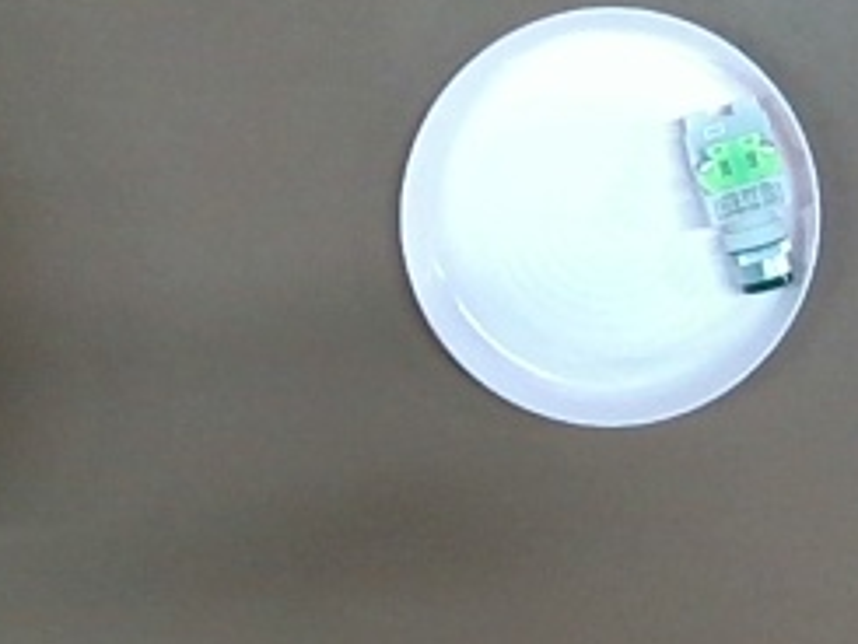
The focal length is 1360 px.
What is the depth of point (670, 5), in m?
0.594
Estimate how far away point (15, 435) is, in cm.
63.5
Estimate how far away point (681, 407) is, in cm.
61.3
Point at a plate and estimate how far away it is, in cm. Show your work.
Location: (572, 264)
Edge pixels: (400, 217), (817, 217)
Size in the image = 817 − 400 = 417 px
Actual size ≈ 18.3 cm
Distance = focal length × actual size ÷ size in the image = 1360 × 18.3 ÷ 417 = 59.7 cm
